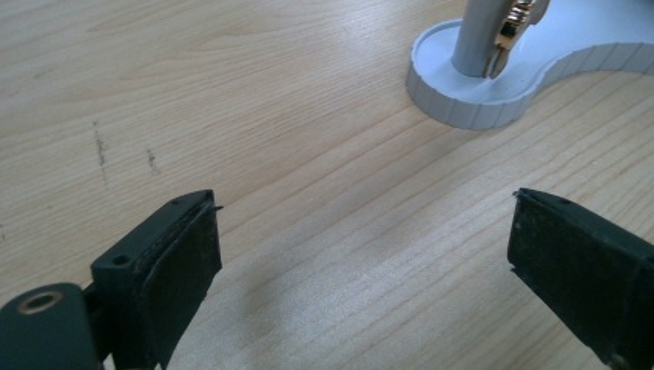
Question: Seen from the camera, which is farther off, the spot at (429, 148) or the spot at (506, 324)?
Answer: I think the spot at (429, 148).

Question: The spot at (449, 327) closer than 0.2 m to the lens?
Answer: Yes

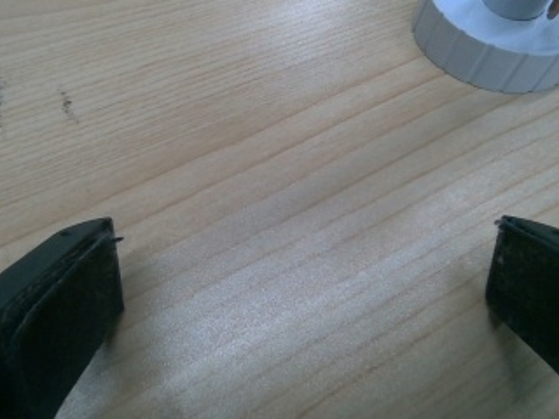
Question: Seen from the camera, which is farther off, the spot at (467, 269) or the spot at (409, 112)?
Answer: I think the spot at (409, 112).

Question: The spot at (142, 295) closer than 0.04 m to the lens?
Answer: No

